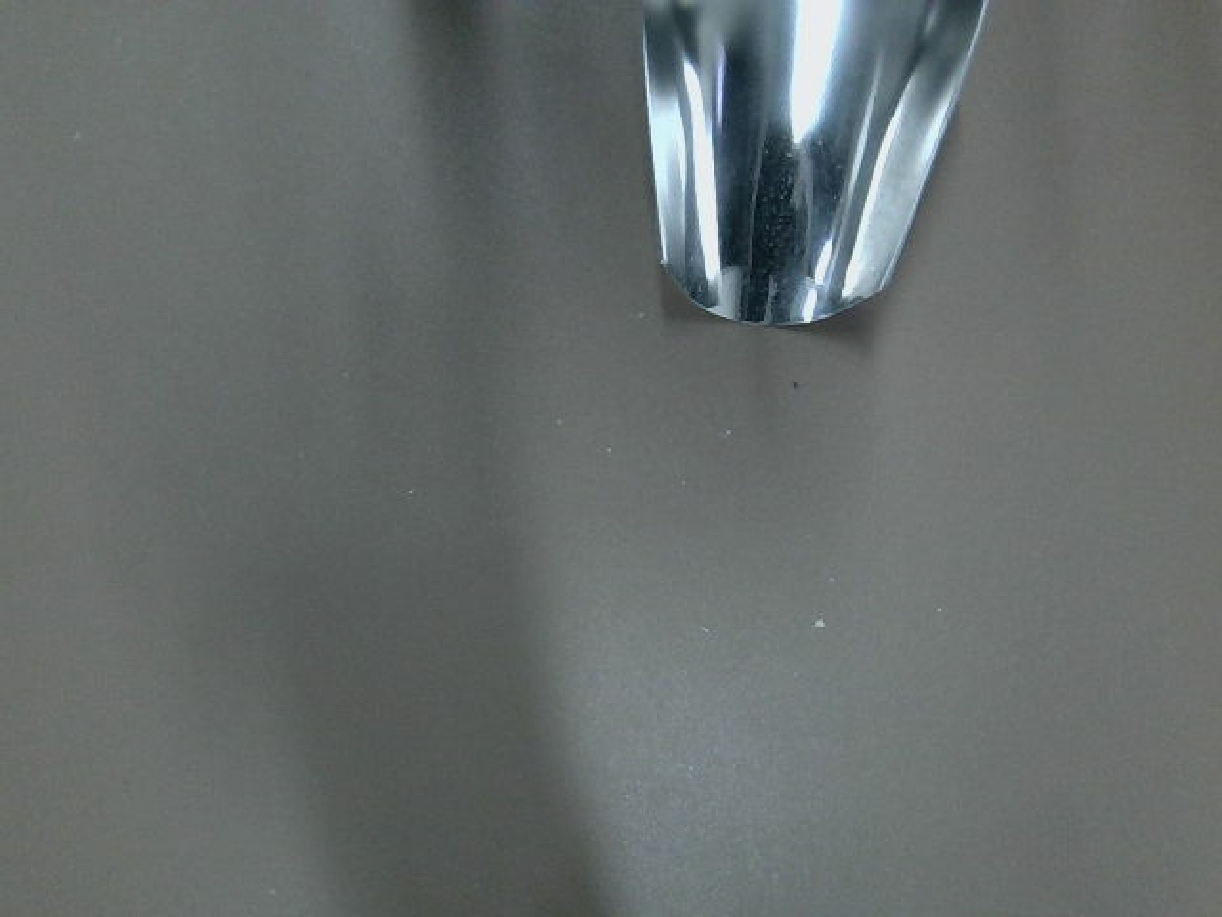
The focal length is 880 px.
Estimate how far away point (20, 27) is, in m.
0.29
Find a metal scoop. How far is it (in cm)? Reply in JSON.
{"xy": [812, 155], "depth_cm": 26.5}
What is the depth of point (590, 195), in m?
0.29
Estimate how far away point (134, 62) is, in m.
0.29
